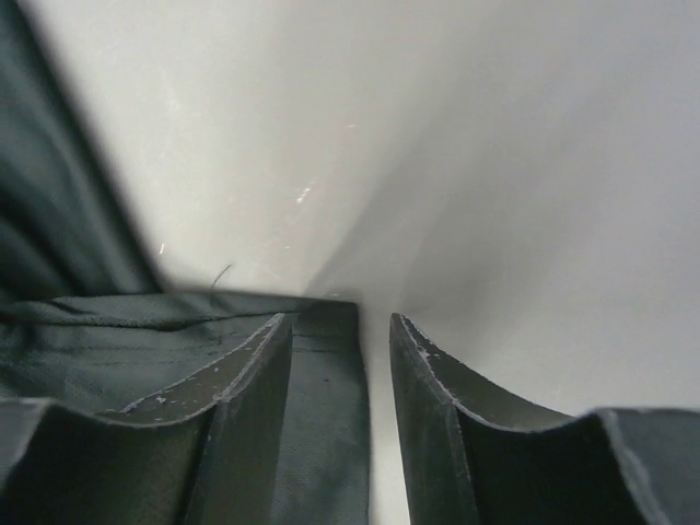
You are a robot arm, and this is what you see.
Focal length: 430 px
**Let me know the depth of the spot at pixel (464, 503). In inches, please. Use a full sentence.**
The spot at pixel (464, 503) appears at a camera distance of 2.4 inches.

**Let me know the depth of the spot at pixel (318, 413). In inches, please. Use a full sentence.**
The spot at pixel (318, 413) appears at a camera distance of 6.6 inches.

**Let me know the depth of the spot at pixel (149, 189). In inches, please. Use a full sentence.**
The spot at pixel (149, 189) appears at a camera distance of 6.1 inches.

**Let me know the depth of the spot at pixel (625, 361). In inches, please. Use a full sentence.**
The spot at pixel (625, 361) appears at a camera distance of 5.6 inches.

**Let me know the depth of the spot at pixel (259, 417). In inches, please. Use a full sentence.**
The spot at pixel (259, 417) appears at a camera distance of 3.5 inches.

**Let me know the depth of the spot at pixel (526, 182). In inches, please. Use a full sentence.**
The spot at pixel (526, 182) appears at a camera distance of 5.2 inches.

